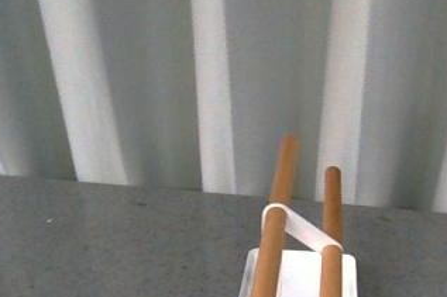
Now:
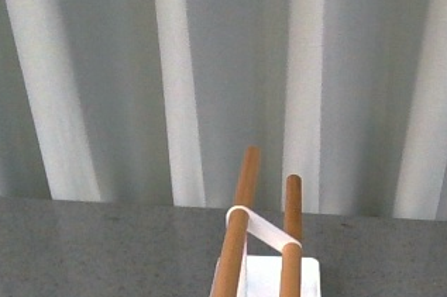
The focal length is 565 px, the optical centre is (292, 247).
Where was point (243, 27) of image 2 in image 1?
[282, 4]
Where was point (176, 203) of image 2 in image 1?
[206, 189]
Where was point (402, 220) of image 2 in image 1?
[443, 215]
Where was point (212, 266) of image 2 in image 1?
[242, 260]
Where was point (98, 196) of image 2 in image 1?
[124, 179]
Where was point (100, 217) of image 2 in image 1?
[126, 202]
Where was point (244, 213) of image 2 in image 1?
[282, 211]
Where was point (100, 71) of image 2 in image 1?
[130, 48]
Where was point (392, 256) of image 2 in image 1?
[433, 255]
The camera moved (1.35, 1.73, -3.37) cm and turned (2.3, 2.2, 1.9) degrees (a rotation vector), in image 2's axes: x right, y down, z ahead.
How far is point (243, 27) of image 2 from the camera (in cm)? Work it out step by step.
Match in image 1: (282, 4)
Lens distortion: small
Corrected for the turn = (282, 4) rotated by (-2.3, -2.2, -1.9) degrees = (253, 31)
Parallax in x = 253 - 243 = 10 px
Pixels from centre = 253 - 292 = -39 px
Depth = (focal length · move right - pixels from centre · move ahead) / parallax = (565 · 1.35 - (-39) · (-3.37)) / 10 = (762.75 - 131.43) / 10 = 631.32 / 10 = 63.1 cm
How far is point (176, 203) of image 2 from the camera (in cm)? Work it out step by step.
Match in image 1: (206, 189)
Lens distortion: small
Corrected for the turn = (206, 189) rotated by (-2.3, -2.2, -1.9) degrees = (182, 215)
Parallax in y = 215 - 203 = 12 px
Pixels from centre = 215 - 247 = -32 px
Depth = (focal length · move down - pixels from centre · move ahead) / parallax = (565 · 1.73 - (-32) · (-3.37)) / 12 = (977.45 - 107.84) / 12 = 869.61 / 12 = 72.5 cm
